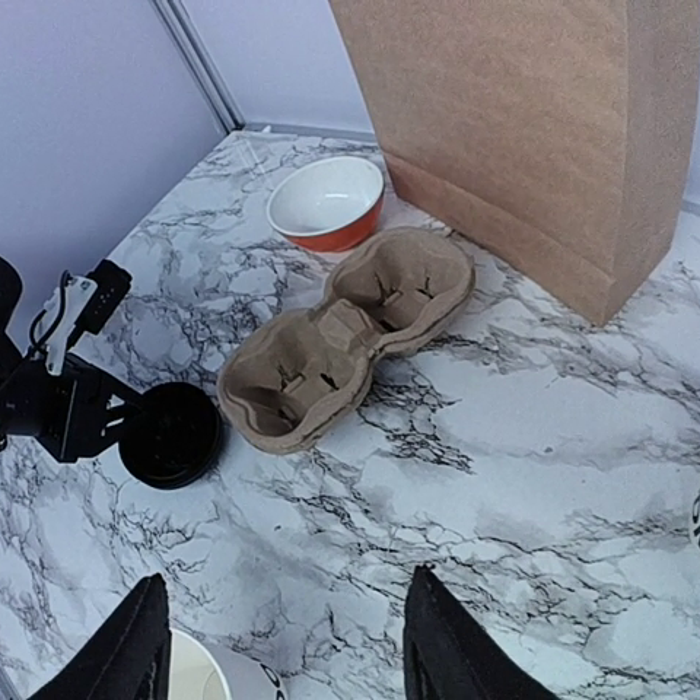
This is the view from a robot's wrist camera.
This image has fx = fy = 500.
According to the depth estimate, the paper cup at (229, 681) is 0.20 m from the camera.
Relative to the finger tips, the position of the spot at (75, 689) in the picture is lower.
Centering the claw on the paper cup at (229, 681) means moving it 0.03 m left and 0.14 m down.
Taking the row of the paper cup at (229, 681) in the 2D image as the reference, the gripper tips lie above it.
